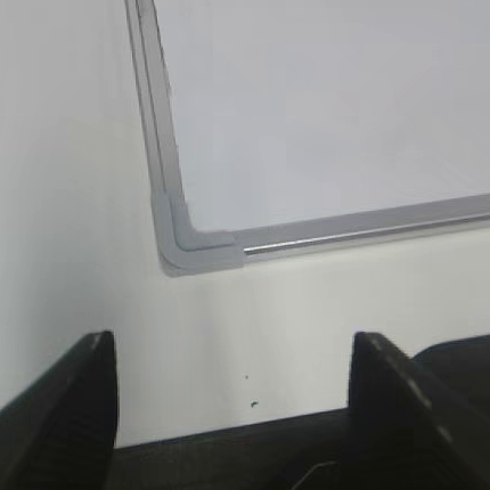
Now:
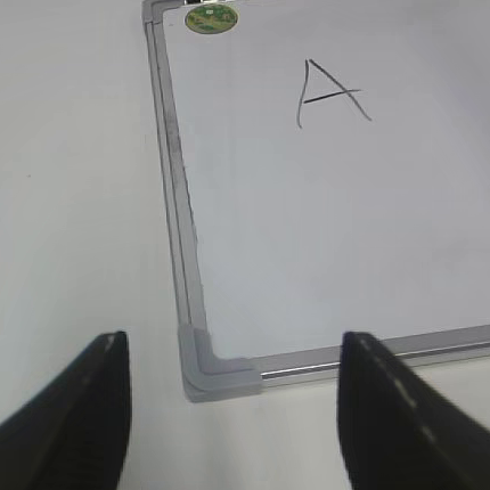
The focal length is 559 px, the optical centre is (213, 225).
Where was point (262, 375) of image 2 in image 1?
[245, 251]
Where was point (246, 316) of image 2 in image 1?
[227, 182]
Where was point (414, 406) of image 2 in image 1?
on the gripper
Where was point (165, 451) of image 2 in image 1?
[143, 328]
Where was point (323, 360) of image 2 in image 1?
[306, 235]
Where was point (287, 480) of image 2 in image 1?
[269, 354]
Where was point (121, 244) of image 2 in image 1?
[79, 93]
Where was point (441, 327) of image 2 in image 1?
[439, 193]
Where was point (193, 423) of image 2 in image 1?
[171, 299]
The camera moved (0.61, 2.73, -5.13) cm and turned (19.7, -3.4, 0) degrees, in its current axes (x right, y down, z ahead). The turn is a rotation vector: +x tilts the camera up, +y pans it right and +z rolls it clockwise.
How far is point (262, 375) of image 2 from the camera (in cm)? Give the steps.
Match in image 1: (245, 251)
Lens distortion: small
Without the rotation = (245, 251) rotated by (-19.7, 3.4, 0) degrees = (283, 456)
Shift in y = 456 - 375 = 81 px
Pixels from centre = 456 - 225 = 231 px
Depth = (focal length * move down - pixels from centre * move ahead) / shift = (559 * 2.73 - 231 * (-5.13)) / 81 = (1526.07 - (-1185.03)) / 81 = 2711.1 / 81 = 33.5 cm
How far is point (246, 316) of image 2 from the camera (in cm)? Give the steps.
Match in image 1: (227, 182)
Lens distortion: small
Without the rotation = (227, 182) rotated by (-19.7, 3.4, 0) degrees = (262, 378)
Shift in y = 378 - 316 = 62 px
Pixels from centre = 378 - 225 = 153 px
Depth = (focal length * move down - pixels from centre * move ahead) / shift = (559 * 2.73 - 153 * (-5.13)) / 62 = (1526.07 - (-784.89)) / 62 = 2310.96 / 62 = 37.3 cm
